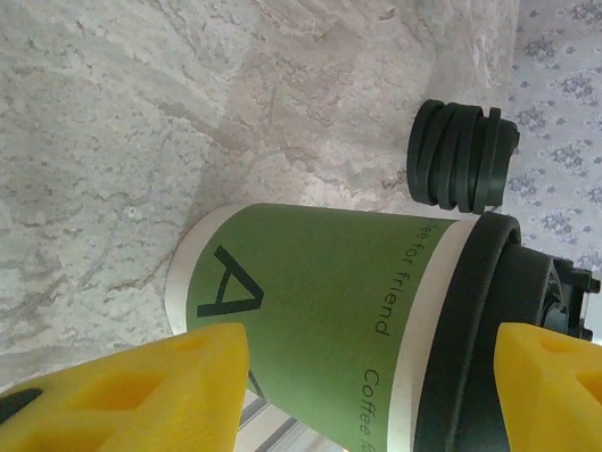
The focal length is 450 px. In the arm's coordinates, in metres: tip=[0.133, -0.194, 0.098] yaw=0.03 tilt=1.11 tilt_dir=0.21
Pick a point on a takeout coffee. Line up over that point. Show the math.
Takeout coffee: pixel (327, 304)
Where the gripper would land: (94, 255)
Gap right in the picture: about 0.021 m
Gap up in the picture: about -0.009 m
Picture right, in the arm's axes = (cos(yaw), sin(yaw)) = (cos(0.03), sin(0.03)) = (1.000, 0.030)
Picture up, in the arm's axes = (-sin(yaw), cos(yaw)) = (-0.030, 1.000)
Move = gap right * picture right + gap up * picture up = 0.021 * (1.000, 0.030) + (-0.009) * (-0.030, 1.000) = (0.021, -0.008) m
Goal = tip + move = (0.133, -0.194) + (0.021, -0.008) = (0.154, -0.202) m
Distance to move = sqrt(0.021^2 + (-0.008)^2) = 0.022 m
Lined up before moving (within 0.02 m)? 0.022 >= 0.02, so no
